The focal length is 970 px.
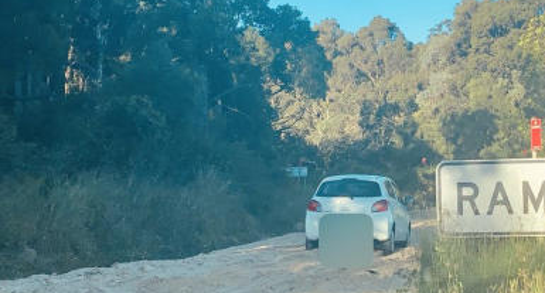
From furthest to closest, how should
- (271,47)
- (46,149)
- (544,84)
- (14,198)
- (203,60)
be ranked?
(271,47), (203,60), (544,84), (46,149), (14,198)

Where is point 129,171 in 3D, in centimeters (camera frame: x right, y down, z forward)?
(-450, 83, 3111)

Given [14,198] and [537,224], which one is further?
[14,198]

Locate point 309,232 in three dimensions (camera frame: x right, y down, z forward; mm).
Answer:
(779, 1820, 20410)

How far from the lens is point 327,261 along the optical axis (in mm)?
18279

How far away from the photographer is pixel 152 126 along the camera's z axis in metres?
32.4

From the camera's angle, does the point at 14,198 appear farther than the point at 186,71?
No

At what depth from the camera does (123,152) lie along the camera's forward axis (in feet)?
104

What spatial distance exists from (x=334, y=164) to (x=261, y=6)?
1129 centimetres

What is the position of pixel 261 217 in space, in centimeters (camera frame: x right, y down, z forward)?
(-46, 298, 4086)

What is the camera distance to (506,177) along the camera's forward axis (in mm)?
10192

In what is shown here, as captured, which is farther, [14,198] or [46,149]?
[46,149]

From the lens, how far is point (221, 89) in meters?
48.5

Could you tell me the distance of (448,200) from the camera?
403 inches

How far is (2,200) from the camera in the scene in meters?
20.6

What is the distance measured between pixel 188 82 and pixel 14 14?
41.4 ft

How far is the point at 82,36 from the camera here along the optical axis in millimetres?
37654

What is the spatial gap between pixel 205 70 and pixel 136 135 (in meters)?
15.2

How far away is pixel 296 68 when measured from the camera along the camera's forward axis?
64977mm

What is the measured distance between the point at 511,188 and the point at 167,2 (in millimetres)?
35350

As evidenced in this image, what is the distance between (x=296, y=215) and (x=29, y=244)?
2408 cm

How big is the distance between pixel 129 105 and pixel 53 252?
39.3 feet

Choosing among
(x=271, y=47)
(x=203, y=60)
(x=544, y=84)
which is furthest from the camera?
(x=271, y=47)
